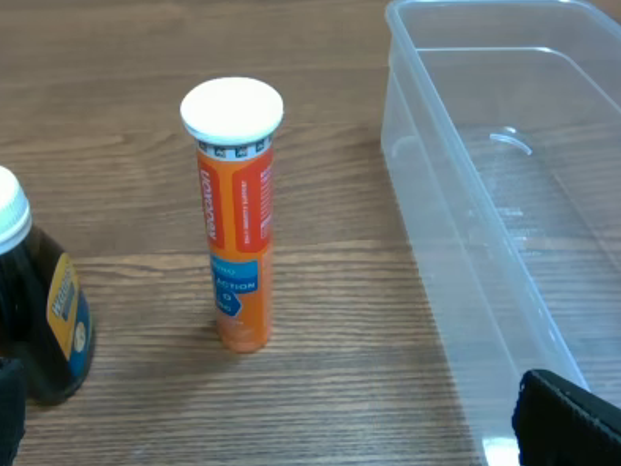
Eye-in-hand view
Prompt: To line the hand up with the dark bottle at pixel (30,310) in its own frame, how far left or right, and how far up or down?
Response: left 3.6 in, then down 1.9 in

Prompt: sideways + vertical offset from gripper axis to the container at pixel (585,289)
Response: right 6.9 in, then down 3.6 in

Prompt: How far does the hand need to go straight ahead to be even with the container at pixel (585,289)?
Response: 6.4 in

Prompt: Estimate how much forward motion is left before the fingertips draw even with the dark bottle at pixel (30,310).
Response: 3.4 in

